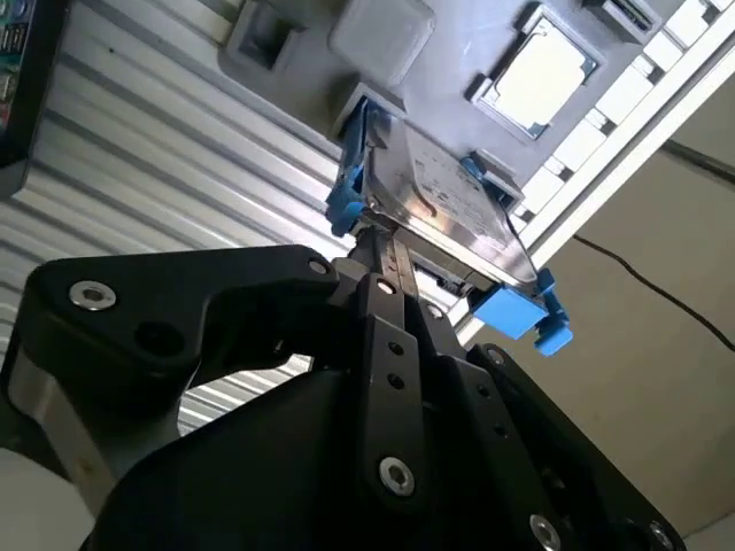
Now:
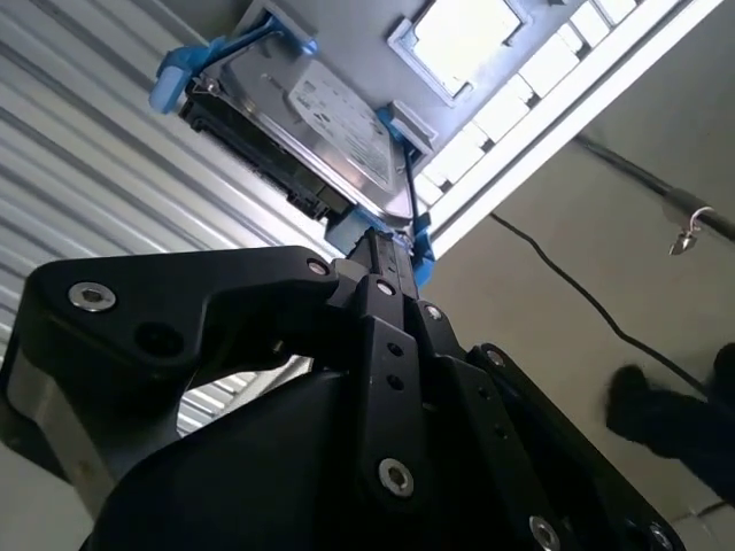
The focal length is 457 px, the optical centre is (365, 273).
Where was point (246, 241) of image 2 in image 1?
hidden
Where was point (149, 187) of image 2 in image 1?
hidden
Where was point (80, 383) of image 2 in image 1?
on the gripper
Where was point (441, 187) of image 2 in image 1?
[523, 217]
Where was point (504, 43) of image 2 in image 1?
[582, 84]
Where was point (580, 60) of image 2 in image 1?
[654, 85]
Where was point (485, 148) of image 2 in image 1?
[564, 178]
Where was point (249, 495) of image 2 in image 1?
on the gripper
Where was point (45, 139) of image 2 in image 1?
[161, 227]
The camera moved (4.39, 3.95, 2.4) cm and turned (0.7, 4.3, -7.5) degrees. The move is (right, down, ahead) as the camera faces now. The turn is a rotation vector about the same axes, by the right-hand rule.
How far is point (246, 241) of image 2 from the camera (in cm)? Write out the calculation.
In image 1: hidden, so can't triangulate
Estimated depth ~ 35.2 cm
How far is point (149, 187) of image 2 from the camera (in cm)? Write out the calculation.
In image 1: hidden, so can't triangulate
Estimated depth ~ 32.6 cm
